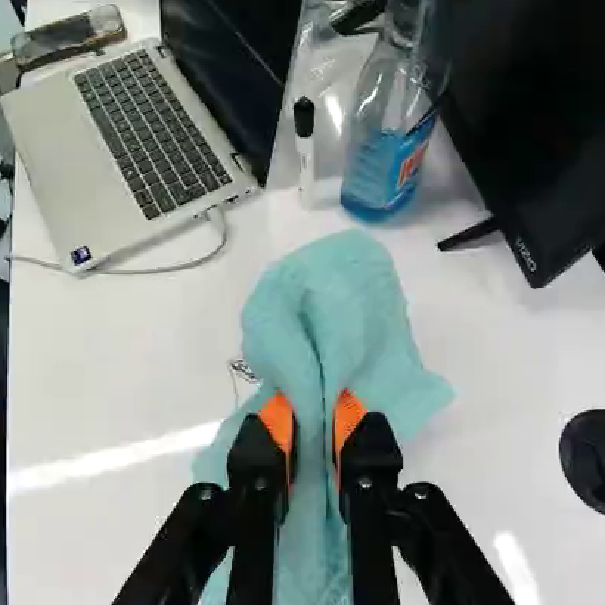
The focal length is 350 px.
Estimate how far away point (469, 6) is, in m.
0.304
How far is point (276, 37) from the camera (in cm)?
29.8
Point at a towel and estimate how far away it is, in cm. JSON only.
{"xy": [323, 319], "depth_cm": 15.4}
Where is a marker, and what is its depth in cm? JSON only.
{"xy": [304, 109], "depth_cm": 29.0}
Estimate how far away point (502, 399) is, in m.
0.318
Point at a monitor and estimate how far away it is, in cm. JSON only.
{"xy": [596, 83], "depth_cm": 21.7}
